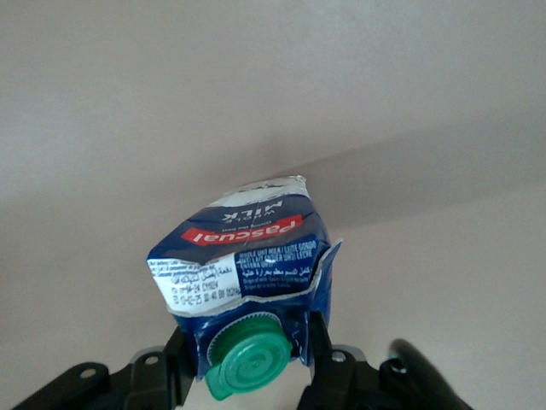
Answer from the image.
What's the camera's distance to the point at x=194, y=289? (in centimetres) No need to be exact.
12 cm from the camera.

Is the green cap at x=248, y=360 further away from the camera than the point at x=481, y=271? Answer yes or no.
no

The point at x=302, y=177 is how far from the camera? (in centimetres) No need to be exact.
It's 35 cm away.

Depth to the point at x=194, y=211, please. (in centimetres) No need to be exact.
About 38 cm from the camera.

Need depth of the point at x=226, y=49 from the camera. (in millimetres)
It's roughly 314 mm from the lens.

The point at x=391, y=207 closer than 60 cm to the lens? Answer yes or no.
yes

